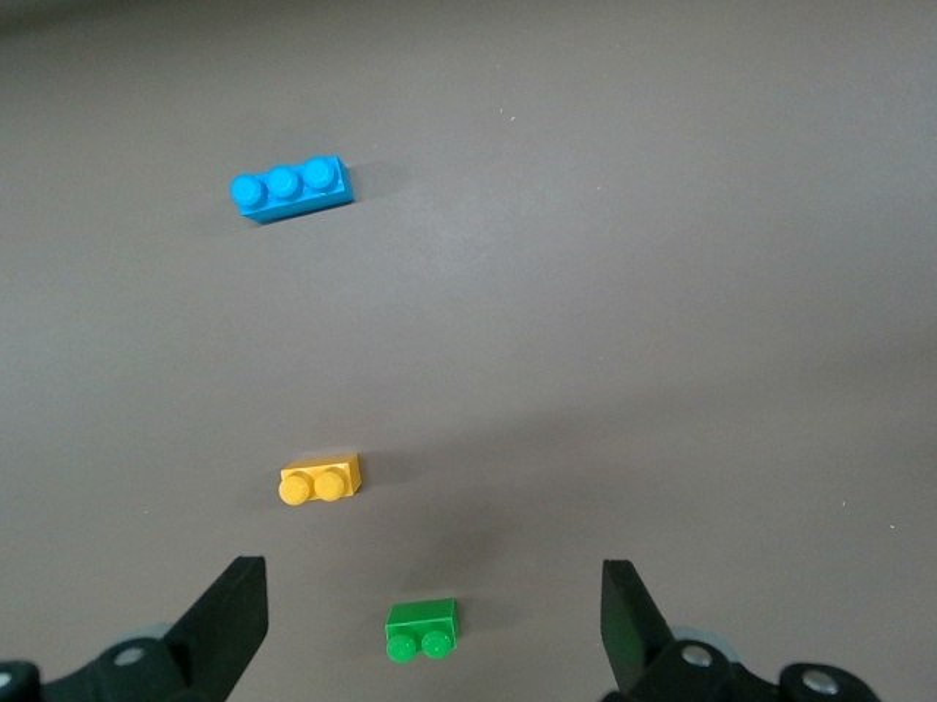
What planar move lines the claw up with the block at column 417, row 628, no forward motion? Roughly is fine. Left: 4 cm, down: 21 cm
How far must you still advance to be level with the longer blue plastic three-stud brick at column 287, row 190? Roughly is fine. 33 cm
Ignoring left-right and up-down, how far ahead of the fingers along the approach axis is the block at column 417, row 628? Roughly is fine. 33 cm
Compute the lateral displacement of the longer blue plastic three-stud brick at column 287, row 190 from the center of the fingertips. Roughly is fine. Left: 15 cm
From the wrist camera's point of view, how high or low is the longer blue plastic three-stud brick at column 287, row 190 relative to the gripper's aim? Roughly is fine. Up: 17 cm
